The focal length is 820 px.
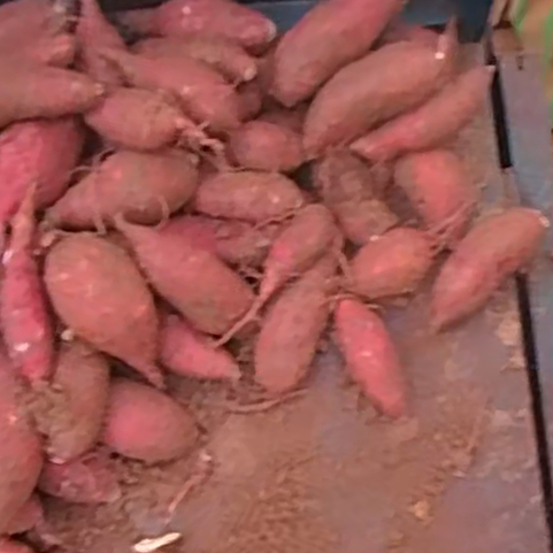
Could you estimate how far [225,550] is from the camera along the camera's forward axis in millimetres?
592

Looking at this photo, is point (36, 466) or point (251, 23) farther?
point (251, 23)

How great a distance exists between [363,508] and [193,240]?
232 millimetres

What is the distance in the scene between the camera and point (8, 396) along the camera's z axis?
55.5 centimetres

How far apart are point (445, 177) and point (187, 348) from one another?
9.23 inches

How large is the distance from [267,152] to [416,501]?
0.921 feet

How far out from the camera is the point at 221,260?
1.916 ft

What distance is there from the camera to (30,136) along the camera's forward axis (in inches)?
22.42

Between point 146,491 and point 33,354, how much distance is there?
13.6 centimetres

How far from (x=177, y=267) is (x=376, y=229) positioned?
158 millimetres

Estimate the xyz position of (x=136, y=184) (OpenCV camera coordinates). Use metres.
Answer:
(-0.098, -0.064, 0.576)

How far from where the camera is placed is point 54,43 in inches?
23.44

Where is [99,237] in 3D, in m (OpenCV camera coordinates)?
(-0.118, -0.026, 0.553)

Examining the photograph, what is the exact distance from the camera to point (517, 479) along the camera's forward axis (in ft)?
1.939

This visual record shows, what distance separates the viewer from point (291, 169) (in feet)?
2.047

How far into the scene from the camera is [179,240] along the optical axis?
569mm

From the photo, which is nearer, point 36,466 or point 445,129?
point 36,466

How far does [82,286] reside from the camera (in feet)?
1.757

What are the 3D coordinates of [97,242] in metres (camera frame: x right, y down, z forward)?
(-0.119, -0.023, 0.548)

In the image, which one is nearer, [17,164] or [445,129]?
[17,164]

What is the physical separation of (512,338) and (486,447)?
0.284ft
